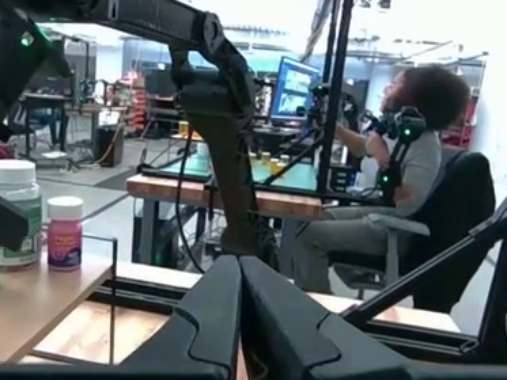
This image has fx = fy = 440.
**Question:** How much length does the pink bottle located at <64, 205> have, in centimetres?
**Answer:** I'd say 8.3 centimetres.

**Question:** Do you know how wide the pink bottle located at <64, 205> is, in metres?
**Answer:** I'd say 0.036 metres.

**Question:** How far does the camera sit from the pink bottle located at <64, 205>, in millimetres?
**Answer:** I'd estimate 482 millimetres.

